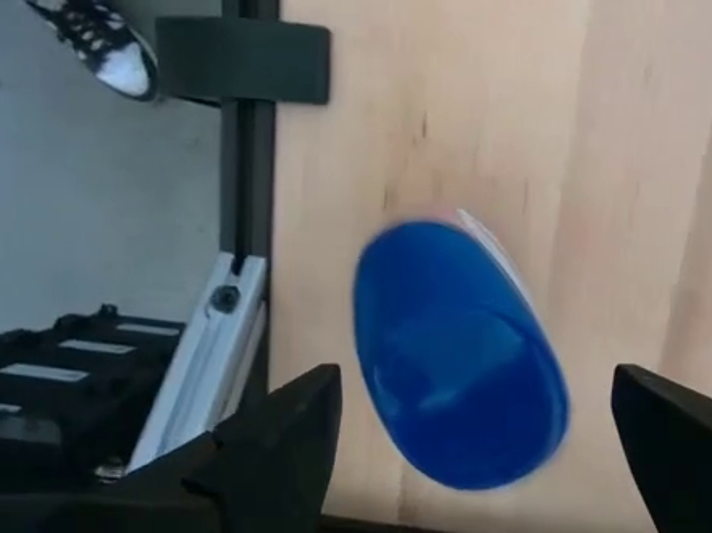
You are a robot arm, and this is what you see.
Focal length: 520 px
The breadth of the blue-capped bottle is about 1.5 inches.
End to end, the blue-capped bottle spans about 2.5 inches.
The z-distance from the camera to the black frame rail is 7.6 inches.
